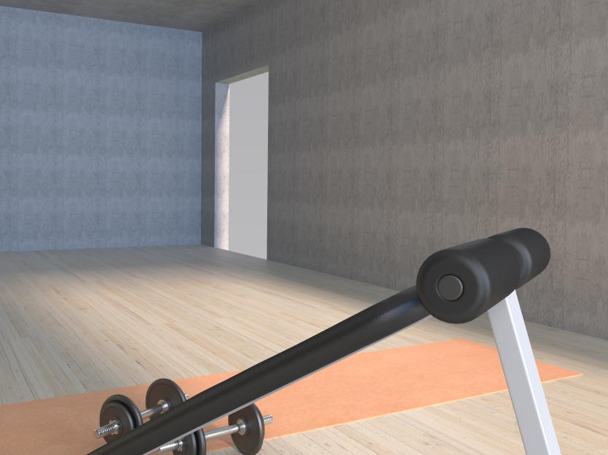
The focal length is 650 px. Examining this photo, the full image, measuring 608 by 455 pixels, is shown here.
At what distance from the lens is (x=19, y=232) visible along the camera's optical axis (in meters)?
7.33

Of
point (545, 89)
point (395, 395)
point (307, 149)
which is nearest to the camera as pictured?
point (395, 395)

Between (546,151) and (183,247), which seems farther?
(183,247)

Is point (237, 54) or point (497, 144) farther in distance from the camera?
point (237, 54)

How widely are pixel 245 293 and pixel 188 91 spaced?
14.0 ft

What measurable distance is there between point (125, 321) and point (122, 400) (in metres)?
1.91

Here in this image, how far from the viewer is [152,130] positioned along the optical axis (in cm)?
805

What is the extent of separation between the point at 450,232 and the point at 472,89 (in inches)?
38.6

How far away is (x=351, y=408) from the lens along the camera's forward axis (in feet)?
7.74

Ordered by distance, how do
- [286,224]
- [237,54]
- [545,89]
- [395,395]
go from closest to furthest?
[395,395], [545,89], [286,224], [237,54]

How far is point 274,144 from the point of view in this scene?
6.66m

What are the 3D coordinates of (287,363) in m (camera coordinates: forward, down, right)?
(0.85, 0.18, -0.02)

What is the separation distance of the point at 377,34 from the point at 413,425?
3.65 meters

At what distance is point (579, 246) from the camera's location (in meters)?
3.61

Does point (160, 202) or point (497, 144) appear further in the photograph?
point (160, 202)

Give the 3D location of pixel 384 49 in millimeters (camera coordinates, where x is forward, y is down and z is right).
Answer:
(5041, -1400, 632)

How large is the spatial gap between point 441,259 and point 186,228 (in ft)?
25.7

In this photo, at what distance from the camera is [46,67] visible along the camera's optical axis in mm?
7361

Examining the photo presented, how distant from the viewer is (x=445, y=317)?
70 cm

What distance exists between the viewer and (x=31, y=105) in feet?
24.0

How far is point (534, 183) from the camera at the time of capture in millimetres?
3863

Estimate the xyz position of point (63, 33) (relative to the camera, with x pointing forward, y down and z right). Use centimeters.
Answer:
(743, -228, -281)

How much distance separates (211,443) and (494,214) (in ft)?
8.84
